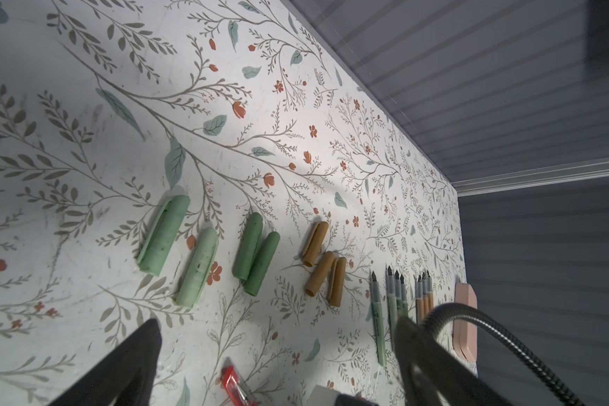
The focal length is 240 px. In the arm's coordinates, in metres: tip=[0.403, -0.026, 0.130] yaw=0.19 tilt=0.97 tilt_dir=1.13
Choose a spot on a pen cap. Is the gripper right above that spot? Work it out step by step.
Pen cap: at (162, 234)
Spot straight below the gripper: (183, 300)
Offset right in the image ~ -0.019 m
Offset up in the image ~ 0.042 m
Image right, in the arm's axes = (cos(yaw), sin(yaw)) = (cos(0.19), sin(0.19)) = (0.982, 0.189)
Image up, in the arm's axes = (-sin(yaw), cos(yaw)) = (-0.189, 0.982)
Move = offset right * image right + offset up * image up = -0.019 * (0.982, 0.189) + 0.042 * (-0.189, 0.982) = (-0.027, 0.038) m
Target = tip + move = (0.403, -0.026) + (-0.027, 0.038) = (0.376, 0.012) m
Length of the move = sqrt((-0.027)**2 + 0.038**2) = 0.047 m
Lined up (within 0.02 m)? 0.047 >= 0.02, so no
